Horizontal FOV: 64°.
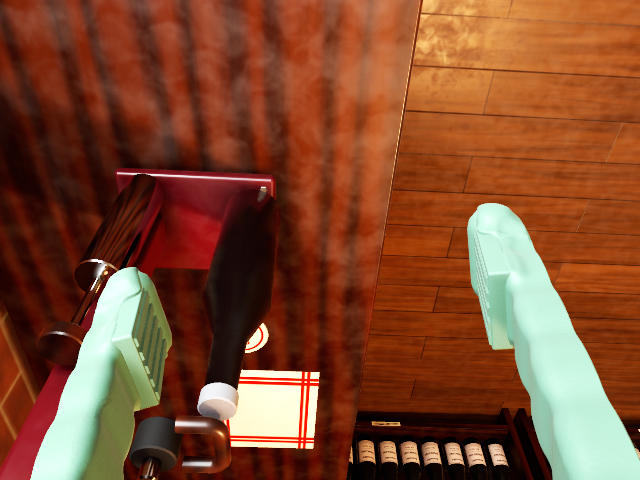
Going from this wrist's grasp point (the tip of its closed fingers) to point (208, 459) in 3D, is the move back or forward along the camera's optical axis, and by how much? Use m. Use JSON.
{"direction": "forward", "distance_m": 0.283}

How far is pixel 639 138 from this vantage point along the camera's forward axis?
5.348 feet

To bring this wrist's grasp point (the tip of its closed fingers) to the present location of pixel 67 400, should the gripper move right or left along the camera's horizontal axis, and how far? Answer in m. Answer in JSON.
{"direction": "left", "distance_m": 0.057}

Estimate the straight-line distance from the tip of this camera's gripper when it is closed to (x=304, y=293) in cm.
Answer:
63.6

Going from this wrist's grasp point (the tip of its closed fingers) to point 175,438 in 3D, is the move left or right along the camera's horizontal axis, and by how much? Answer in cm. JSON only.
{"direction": "left", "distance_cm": 12.1}

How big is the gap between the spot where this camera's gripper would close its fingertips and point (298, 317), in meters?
0.673

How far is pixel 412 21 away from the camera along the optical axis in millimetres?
571

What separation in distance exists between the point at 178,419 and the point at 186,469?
0.065 m

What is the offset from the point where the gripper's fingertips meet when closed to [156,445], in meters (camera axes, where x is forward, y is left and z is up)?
(0.245, 0.133, -0.156)

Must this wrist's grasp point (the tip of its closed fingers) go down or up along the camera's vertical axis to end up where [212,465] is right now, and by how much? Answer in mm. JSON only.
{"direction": "down", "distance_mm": 187}

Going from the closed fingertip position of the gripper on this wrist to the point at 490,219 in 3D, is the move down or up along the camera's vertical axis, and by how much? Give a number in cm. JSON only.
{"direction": "up", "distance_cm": 2.0}

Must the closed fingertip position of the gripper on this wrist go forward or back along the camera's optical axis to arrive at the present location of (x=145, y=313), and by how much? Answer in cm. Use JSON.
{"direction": "back", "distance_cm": 1.9}

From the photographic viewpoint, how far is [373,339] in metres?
2.164

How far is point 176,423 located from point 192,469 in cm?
6.4

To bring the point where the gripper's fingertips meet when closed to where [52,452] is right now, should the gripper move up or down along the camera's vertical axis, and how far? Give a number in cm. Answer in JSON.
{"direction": "down", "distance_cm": 3.0}

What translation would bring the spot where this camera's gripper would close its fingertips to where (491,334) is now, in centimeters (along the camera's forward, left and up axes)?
(-3.4, -5.0, -1.3)

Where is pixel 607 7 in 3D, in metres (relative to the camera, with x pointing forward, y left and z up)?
(1.401, -0.788, 0.637)

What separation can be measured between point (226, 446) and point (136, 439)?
75 millimetres

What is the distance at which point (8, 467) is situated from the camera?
394 mm

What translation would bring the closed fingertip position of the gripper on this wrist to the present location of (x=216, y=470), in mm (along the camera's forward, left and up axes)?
(279, 90, -192)
